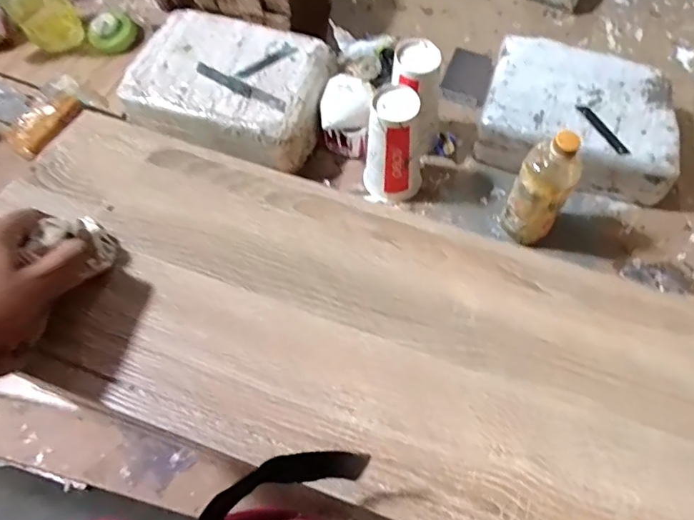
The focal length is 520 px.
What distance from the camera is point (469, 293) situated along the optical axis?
0.437 metres

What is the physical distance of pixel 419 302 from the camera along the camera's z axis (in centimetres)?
43.6

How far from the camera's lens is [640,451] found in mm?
367

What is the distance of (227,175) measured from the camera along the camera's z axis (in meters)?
0.520

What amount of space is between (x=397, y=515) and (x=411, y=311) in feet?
0.499

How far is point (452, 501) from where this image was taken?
357 mm

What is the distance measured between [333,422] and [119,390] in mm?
161

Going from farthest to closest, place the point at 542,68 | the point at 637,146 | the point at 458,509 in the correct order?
the point at 542,68, the point at 637,146, the point at 458,509

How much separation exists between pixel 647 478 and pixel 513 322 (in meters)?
0.147

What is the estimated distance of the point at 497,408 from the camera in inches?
15.34

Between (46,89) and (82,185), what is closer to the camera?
(82,185)

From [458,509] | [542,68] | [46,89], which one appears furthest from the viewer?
[46,89]

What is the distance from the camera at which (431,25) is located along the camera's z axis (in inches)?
38.07

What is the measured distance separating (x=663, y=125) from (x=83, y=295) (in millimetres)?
742

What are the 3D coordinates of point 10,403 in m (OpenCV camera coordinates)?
(-0.387, 0.166, 0.673)

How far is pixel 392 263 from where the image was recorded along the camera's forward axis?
18.00 inches

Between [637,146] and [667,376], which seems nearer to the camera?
[667,376]

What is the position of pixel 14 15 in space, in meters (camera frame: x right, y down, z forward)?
(-0.562, -0.421, 0.968)

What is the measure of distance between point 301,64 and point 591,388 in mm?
632

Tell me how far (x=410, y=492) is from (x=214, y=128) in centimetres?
59.7

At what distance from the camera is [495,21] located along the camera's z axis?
0.962 metres

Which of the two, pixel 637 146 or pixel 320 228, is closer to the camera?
pixel 320 228

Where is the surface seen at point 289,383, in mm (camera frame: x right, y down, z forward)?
(-41, 94, 409)
